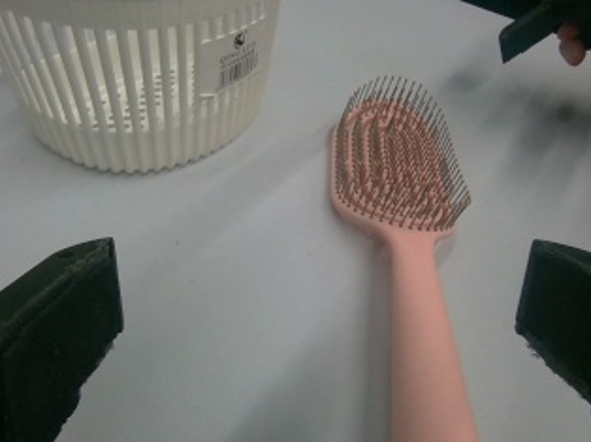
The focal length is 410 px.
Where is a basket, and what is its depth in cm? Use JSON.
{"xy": [136, 74], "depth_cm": 18.3}
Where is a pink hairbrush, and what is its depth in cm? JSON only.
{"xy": [399, 192], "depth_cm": 23.0}
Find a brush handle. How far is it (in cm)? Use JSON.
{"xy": [433, 427], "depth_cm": 13.3}
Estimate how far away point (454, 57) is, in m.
0.389
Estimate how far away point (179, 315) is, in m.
0.177
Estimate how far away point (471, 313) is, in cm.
20.0
